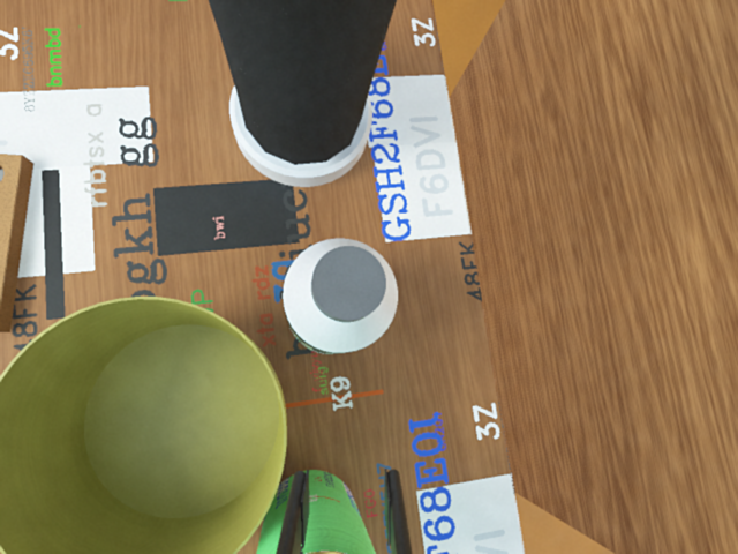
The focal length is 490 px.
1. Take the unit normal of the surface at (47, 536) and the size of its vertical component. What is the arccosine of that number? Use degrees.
88
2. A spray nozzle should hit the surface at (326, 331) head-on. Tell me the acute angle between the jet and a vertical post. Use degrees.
59
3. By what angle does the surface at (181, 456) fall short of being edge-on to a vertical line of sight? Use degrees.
90
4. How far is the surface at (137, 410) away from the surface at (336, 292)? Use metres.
0.160
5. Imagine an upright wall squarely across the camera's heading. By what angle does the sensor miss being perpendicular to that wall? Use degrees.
13
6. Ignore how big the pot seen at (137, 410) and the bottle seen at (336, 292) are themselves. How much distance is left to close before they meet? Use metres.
0.018
